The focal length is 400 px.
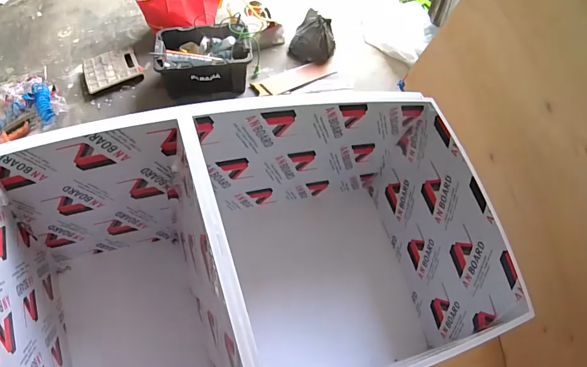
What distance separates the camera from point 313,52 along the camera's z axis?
1998 mm

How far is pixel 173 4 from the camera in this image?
1865 millimetres

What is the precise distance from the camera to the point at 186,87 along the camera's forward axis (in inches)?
71.19

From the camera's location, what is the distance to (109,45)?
206.9 cm

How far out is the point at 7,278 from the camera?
74.3 centimetres

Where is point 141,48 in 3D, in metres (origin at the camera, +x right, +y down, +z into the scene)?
(-0.793, -0.787, 2.021)

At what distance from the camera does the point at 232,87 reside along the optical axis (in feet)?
6.140

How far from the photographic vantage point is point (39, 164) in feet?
2.835

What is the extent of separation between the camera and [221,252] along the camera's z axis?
781 mm

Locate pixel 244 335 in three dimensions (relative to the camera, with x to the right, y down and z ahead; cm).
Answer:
(-8.9, 28.1, 70.2)

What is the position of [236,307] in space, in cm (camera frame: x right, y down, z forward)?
(-10.6, 23.6, 72.9)

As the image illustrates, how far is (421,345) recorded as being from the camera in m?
1.330
